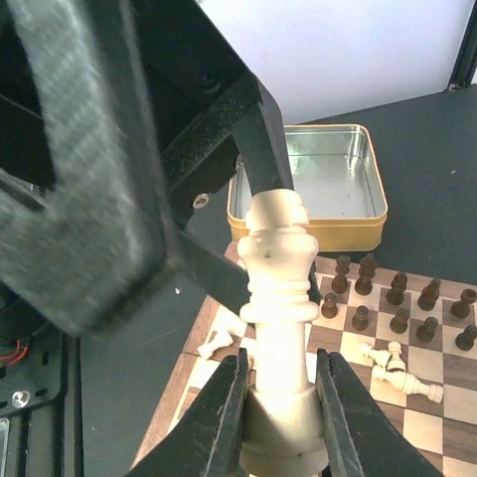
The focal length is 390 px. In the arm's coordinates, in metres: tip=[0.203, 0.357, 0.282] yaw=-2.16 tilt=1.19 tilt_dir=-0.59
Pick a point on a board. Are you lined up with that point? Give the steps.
Board: pixel (463, 432)
Spot straight below the gripper: (281, 374)
Gap right in the picture ≈ 0.146 m
Gap up in the picture ≈ 0.054 m (measured in the arm's xy plane; from this camera angle, the point appears below the landing spot)
Picture right, in the arm's axes = (cos(yaw), sin(yaw)) = (cos(-2.16), sin(-2.16)) = (-0.556, -0.831)
Picture up, in the arm's axes = (-sin(yaw), cos(yaw)) = (0.831, -0.556)
Move = gap right · picture right + gap up · picture up = 0.146 · (-0.556, -0.831) + 0.054 · (0.831, -0.556) = (-0.036, -0.151) m
New position = tip + move = (0.203, 0.357) + (-0.036, -0.151) = (0.167, 0.206) m
Distance to move = √((-0.036)² + (-0.151)²) = 0.155 m
Lined up (within 0.02 m)? 0.155 ≥ 0.02, so no
